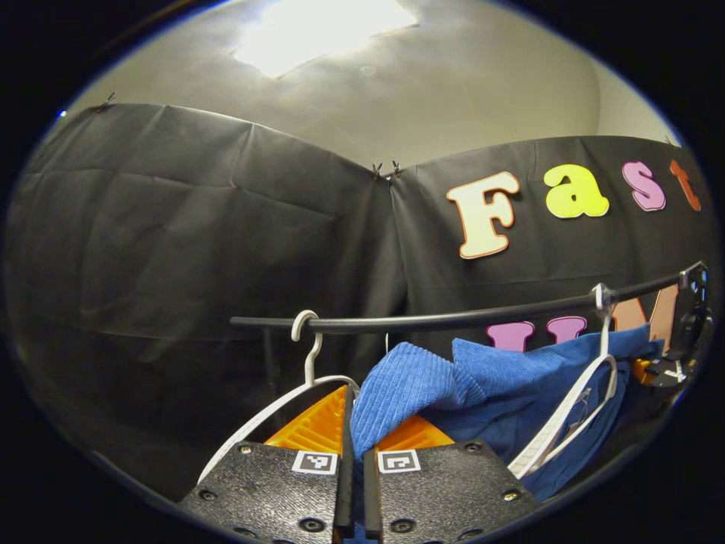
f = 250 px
Distance of point (215, 162) relative to the black rail located at (450, 320)? (Unit: centimeters) No need to be exact. Return JSON. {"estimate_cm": 65}
between point (215, 162) and the black rail located at (450, 320) which is further from camera
Return JSON. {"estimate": "point (215, 162)"}
Which one's nearer, point (346, 201) or point (172, 220)? Return JSON. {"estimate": "point (172, 220)"}
